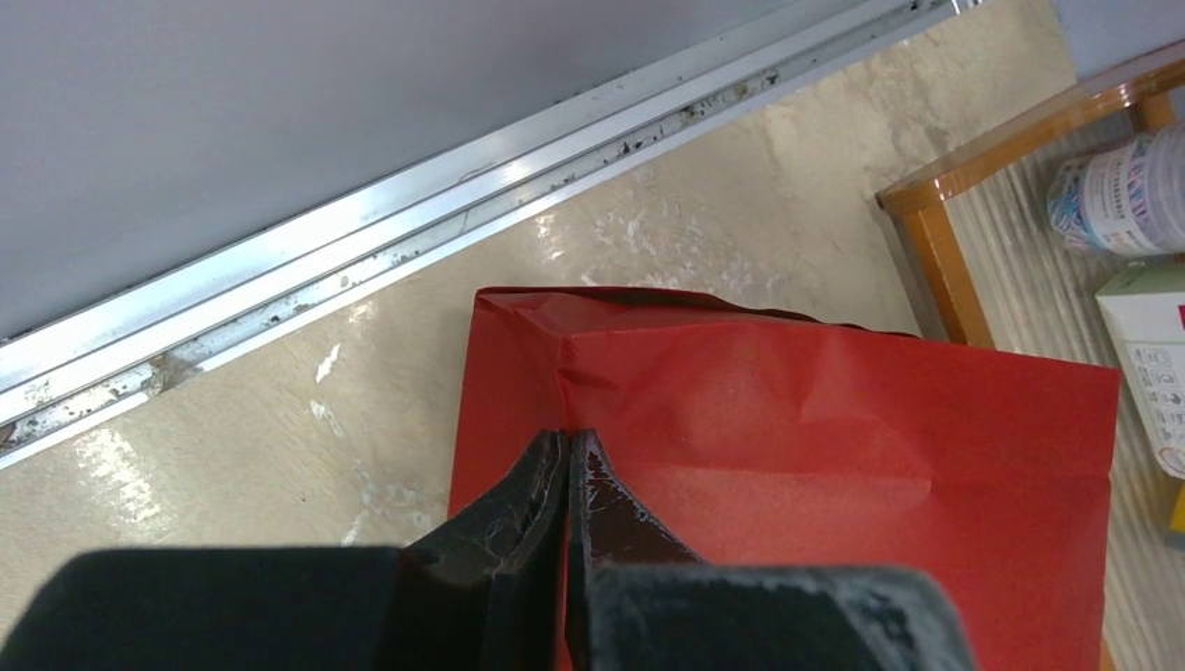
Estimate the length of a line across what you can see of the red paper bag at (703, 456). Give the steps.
Real size ~ 23.6 cm
Edge pixels: (462, 412), (1105, 529)
Apparent size = sqrt((1105 - 462)**2 + (529 - 412)**2) = 654 px
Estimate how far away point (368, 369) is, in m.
0.223
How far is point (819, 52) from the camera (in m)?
0.312
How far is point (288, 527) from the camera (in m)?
0.215
